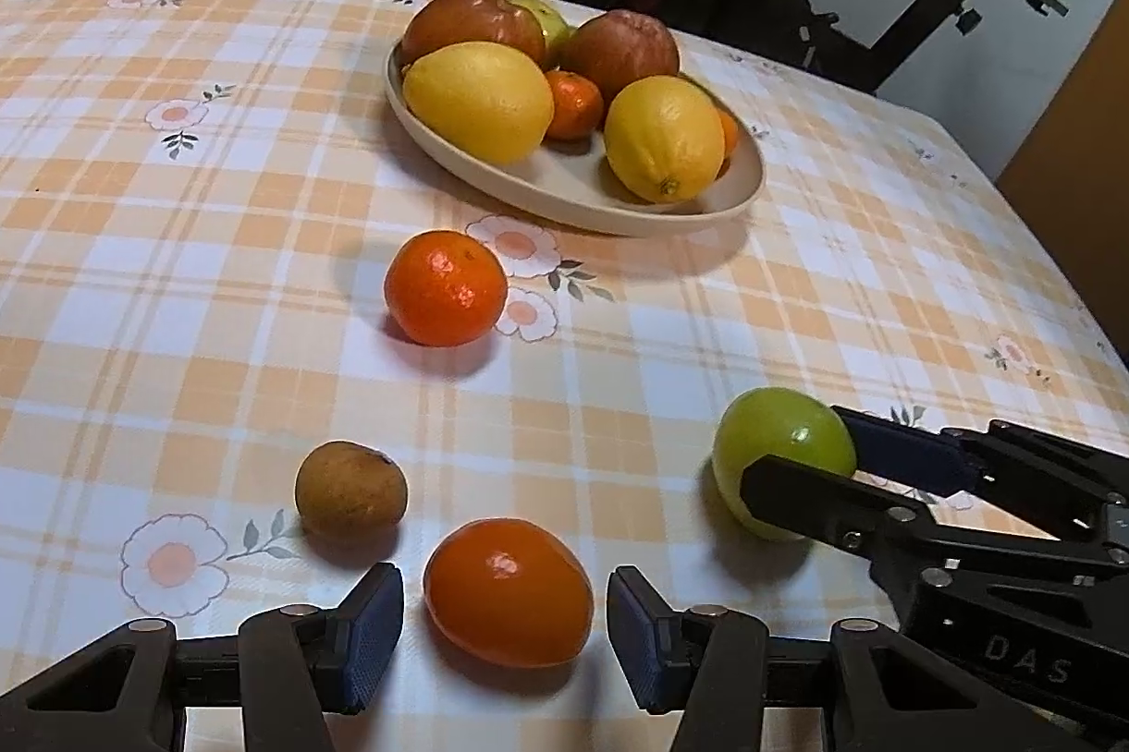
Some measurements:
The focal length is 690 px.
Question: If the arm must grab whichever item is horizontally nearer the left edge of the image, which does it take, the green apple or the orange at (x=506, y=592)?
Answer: The orange.

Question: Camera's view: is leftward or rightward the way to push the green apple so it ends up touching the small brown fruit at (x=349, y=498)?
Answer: Leftward.

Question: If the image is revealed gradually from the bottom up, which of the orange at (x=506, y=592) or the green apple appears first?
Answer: The orange.

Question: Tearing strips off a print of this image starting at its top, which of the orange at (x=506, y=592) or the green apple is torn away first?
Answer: The green apple.

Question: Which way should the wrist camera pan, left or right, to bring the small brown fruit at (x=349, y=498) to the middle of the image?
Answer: Left.

